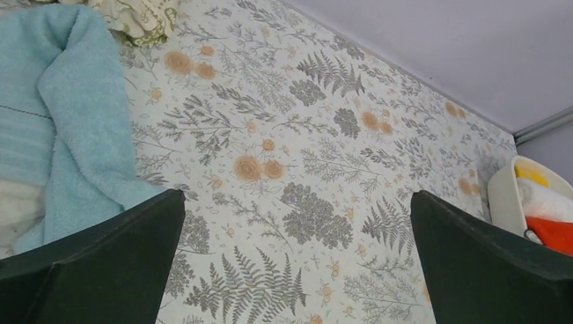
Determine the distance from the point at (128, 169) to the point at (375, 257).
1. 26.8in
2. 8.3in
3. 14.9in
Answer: 3
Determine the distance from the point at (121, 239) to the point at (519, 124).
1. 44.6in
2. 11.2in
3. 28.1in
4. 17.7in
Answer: 1
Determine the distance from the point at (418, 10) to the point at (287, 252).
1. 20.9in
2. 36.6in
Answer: 1
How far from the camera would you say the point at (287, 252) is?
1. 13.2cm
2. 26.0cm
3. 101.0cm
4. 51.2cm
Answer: 4
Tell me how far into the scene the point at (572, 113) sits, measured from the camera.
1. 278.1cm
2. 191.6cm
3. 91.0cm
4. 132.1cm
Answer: 3
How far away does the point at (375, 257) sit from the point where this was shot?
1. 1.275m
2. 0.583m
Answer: 2
